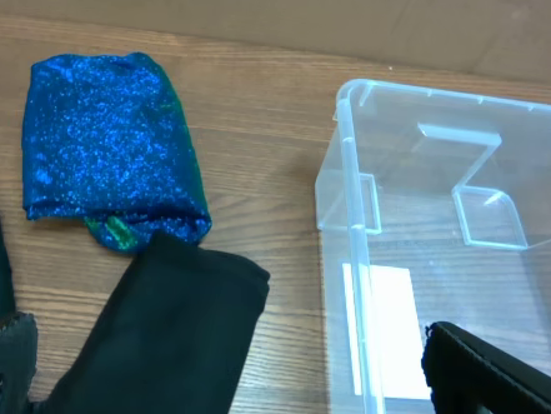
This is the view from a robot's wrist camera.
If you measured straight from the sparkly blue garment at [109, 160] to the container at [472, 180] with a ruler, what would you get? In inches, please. 16.1 inches
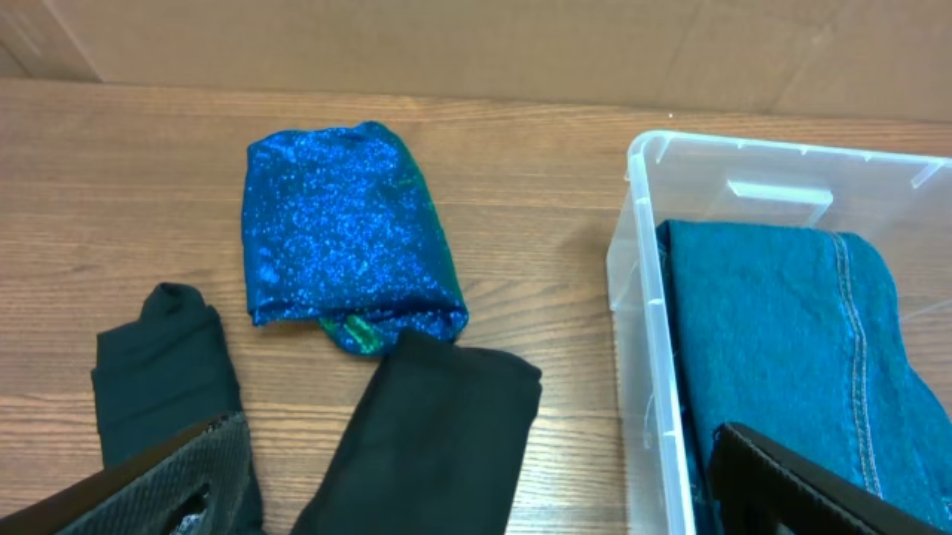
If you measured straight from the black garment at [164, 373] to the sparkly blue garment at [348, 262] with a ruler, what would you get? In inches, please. 6.2 inches
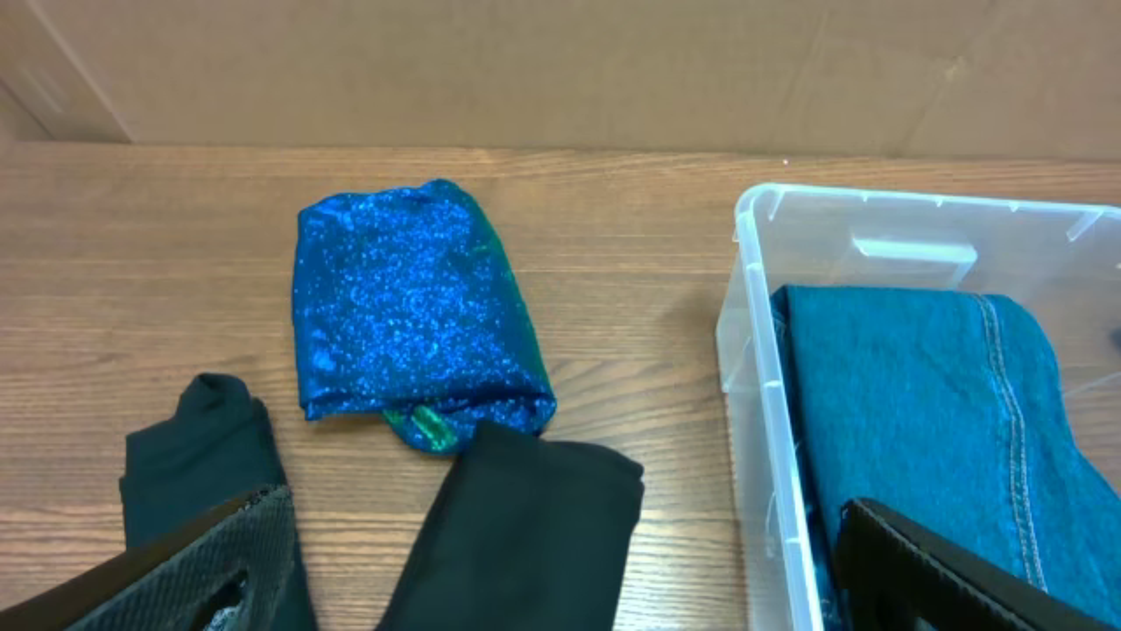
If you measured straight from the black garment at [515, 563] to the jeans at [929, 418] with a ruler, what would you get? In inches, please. 10.6 inches
